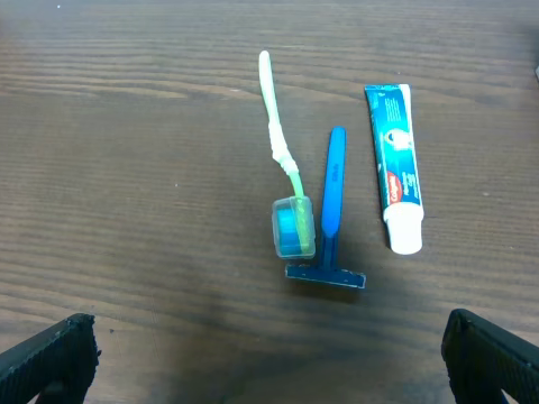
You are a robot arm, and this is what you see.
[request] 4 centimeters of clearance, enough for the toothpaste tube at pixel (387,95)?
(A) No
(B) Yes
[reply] B
